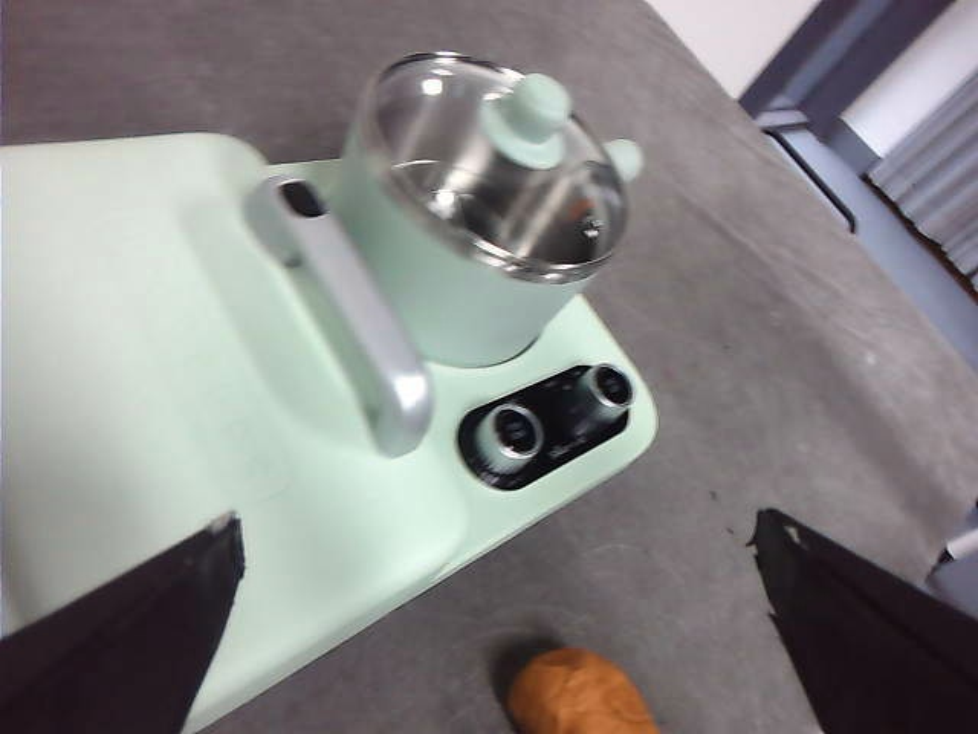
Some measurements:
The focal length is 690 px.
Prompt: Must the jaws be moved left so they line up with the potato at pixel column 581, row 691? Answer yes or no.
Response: no

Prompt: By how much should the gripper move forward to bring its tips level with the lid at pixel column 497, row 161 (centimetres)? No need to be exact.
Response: about 27 centimetres

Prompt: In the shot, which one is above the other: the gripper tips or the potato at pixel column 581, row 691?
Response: the gripper tips

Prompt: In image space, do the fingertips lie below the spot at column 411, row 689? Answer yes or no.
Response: no

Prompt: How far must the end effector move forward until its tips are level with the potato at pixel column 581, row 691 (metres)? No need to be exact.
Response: about 0.17 metres

